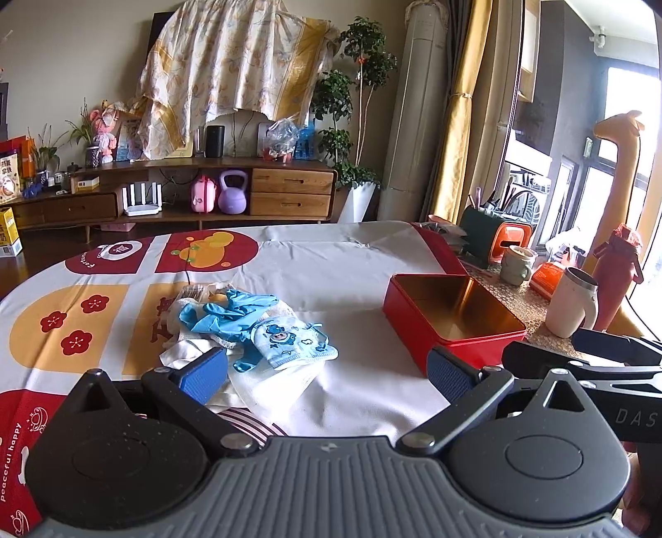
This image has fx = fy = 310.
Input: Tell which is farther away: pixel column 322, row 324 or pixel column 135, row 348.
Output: Pixel column 322, row 324
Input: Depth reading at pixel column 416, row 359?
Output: Roughly 401 mm
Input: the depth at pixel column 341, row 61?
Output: Roughly 1635 mm
